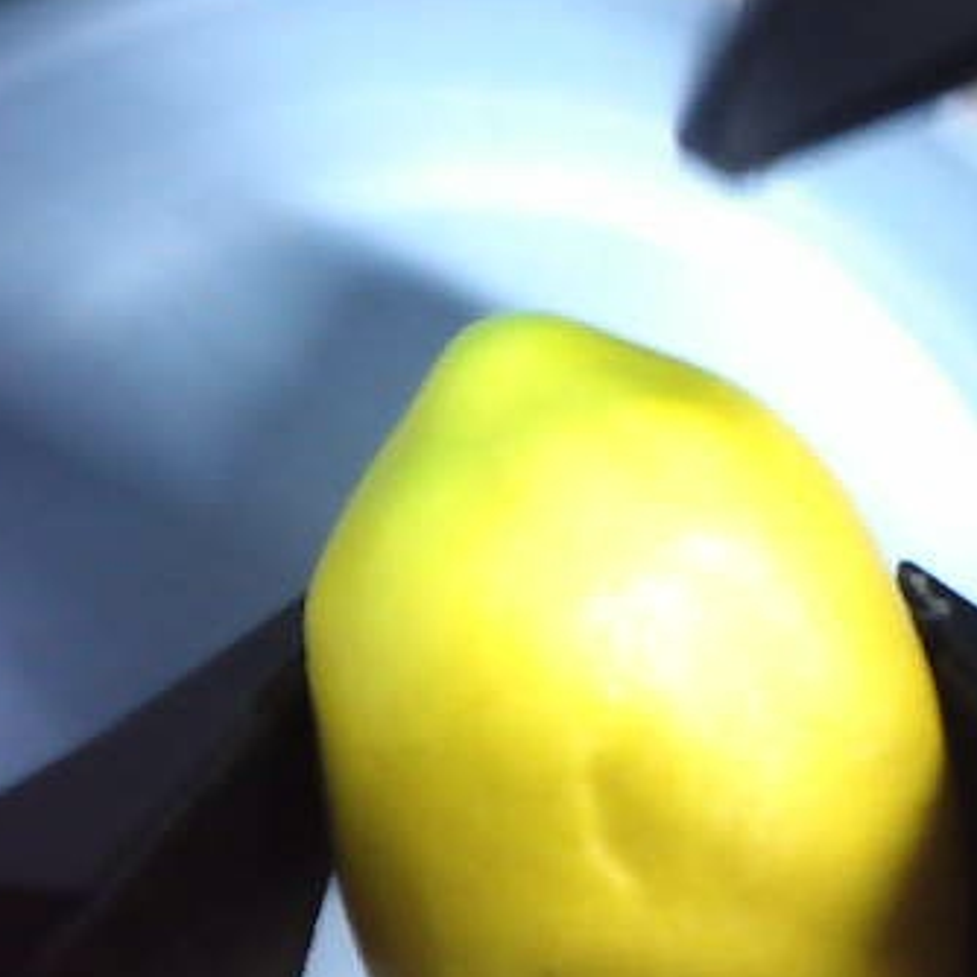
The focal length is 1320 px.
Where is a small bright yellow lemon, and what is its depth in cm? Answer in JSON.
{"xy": [636, 694], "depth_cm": 9.1}
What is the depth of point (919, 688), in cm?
10.5
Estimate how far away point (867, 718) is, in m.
0.097
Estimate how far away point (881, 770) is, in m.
0.096
